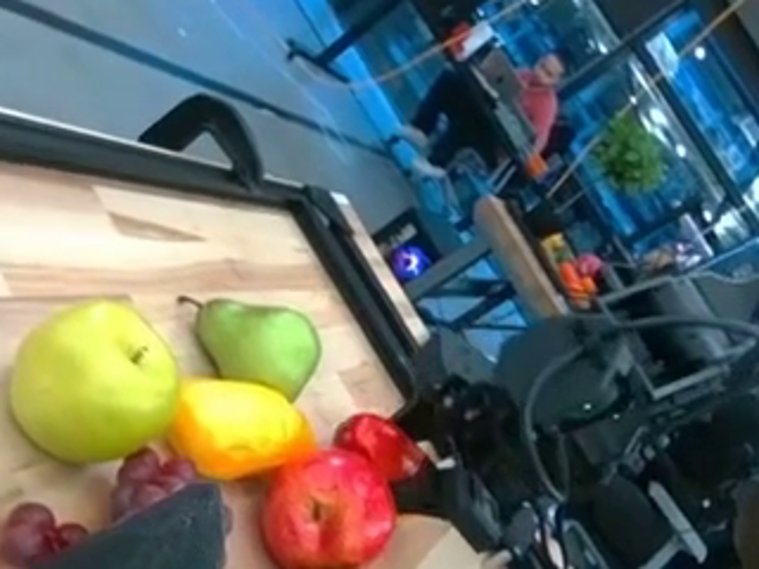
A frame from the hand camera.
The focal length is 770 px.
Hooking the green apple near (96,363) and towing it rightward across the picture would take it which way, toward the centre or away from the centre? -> Toward the centre.
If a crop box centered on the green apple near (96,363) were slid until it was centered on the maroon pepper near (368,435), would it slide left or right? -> Right.
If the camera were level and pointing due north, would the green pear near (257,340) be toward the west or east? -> West.
